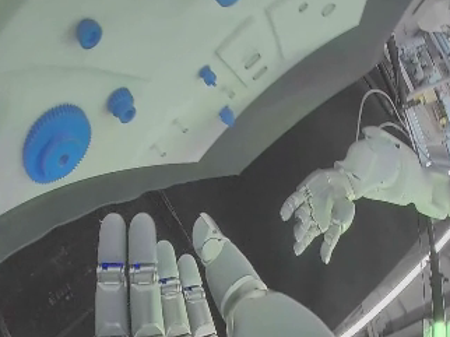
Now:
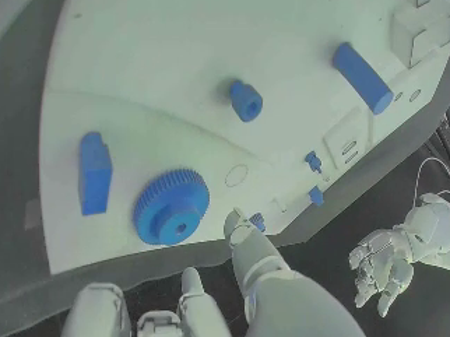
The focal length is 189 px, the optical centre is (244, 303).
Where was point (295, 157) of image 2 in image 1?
[186, 73]
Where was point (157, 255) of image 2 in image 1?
[56, 195]
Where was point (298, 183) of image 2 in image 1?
[197, 101]
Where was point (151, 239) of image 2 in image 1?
[41, 178]
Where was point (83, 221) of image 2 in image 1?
out of view
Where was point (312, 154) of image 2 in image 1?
[206, 68]
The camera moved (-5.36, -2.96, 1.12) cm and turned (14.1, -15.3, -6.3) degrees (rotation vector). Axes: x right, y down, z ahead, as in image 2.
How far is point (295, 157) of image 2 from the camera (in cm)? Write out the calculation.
Match in image 1: (186, 73)
Lens distortion: too large to triangulate
Estimated depth ≈ 17.7 cm
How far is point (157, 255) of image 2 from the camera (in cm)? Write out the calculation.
Match in image 1: (56, 195)
Lens distortion: too large to triangulate
Estimated depth ≈ 19.0 cm
